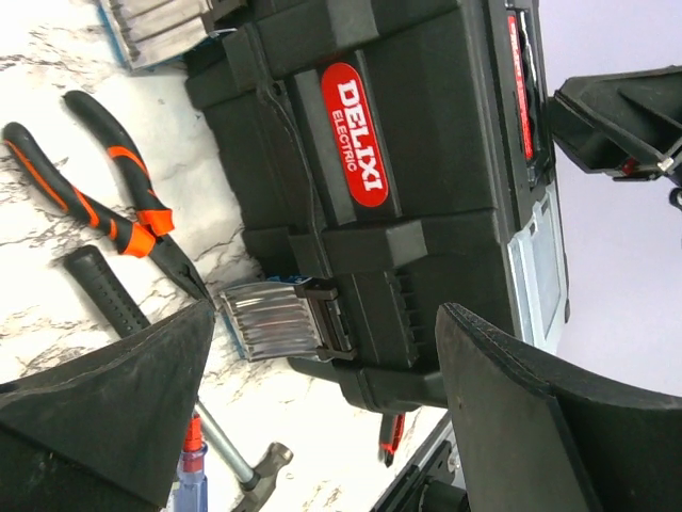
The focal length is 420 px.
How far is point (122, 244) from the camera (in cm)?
25.2
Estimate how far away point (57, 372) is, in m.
0.085
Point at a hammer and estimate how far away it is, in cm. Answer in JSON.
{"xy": [86, 264], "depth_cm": 23.5}
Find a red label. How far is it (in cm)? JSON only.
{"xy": [344, 95], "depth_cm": 22.3}
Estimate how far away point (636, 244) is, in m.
0.612
